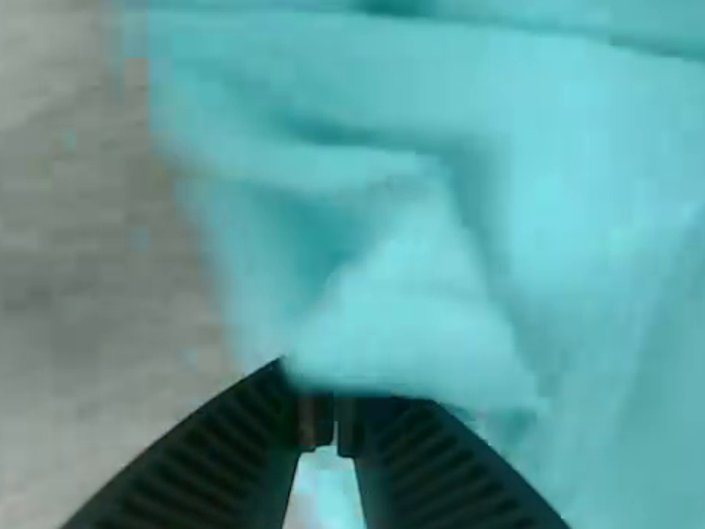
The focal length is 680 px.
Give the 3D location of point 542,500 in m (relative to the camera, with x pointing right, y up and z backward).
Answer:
(0.025, -0.031, -0.090)

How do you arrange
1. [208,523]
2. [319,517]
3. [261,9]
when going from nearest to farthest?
[208,523], [261,9], [319,517]

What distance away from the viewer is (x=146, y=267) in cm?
13.8

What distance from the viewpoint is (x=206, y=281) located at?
0.454 ft

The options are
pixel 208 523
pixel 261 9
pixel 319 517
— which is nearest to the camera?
pixel 208 523

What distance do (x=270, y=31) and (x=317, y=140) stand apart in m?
0.02

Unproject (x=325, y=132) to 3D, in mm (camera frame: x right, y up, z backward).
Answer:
(-5, 23, -118)

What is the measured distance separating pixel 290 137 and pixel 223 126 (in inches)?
0.45

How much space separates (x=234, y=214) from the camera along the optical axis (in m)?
0.12

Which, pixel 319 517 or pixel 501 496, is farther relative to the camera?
pixel 319 517

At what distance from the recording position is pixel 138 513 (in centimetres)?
8.7

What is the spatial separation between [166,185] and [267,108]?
0.03 m

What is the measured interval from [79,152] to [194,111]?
0.03 m

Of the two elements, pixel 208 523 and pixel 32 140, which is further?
pixel 32 140

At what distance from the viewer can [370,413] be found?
114mm

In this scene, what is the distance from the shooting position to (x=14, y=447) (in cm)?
16.1

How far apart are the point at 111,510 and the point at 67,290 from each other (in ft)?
0.22

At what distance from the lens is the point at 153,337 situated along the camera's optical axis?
145 mm

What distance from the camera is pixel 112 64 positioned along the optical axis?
4.73 inches

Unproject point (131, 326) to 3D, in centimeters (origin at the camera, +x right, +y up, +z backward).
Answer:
(-4.6, -1.3, -14.4)

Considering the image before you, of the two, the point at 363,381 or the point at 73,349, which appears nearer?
the point at 363,381

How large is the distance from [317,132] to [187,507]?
6.3 centimetres

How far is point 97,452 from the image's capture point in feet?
0.53
